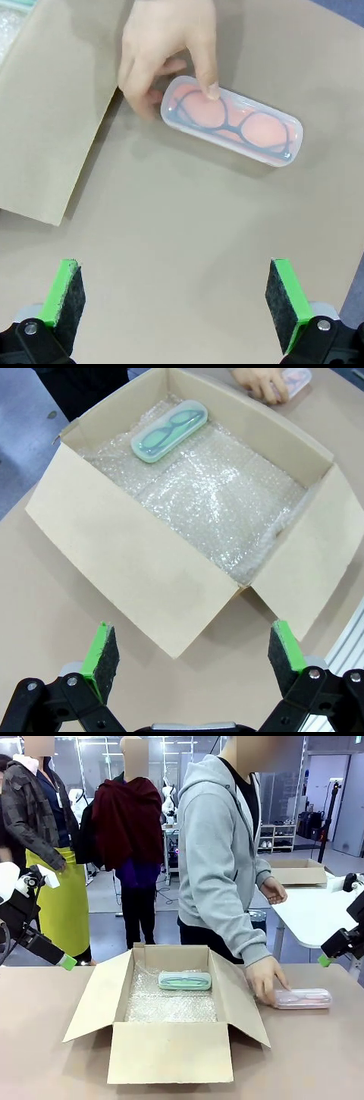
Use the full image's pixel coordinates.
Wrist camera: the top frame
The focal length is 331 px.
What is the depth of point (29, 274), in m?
0.361
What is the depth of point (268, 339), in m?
0.372
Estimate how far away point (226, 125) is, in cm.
36.0
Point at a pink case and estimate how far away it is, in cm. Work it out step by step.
Pixel: (232, 128)
Opposite edges: (164, 94), (300, 147)
Size in the image = sqrt((300 - 164)^2 + (147 - 94)^2) = 146 px
True size: about 16.5 cm
Depth = focal length * true size / size in the image = 331 * 16.5 / 146 = 37.4 cm
